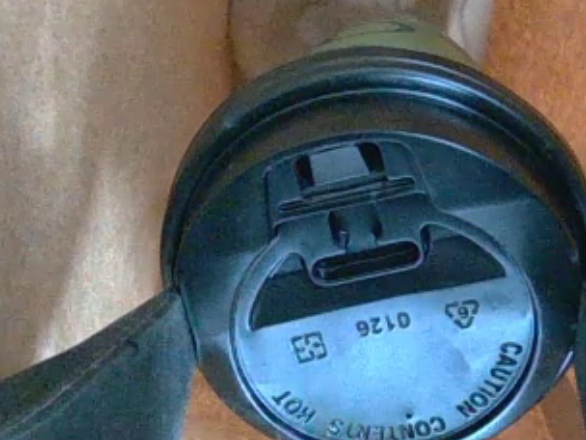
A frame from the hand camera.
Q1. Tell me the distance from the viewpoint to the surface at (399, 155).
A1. 12.7 cm

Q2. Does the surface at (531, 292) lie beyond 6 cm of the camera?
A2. Yes

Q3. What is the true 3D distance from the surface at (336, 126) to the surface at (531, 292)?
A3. 4.5 cm

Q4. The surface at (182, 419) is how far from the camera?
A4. 13.9 cm

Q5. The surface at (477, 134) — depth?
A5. 12.9 cm

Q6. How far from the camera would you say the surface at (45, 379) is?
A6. 10.0 cm

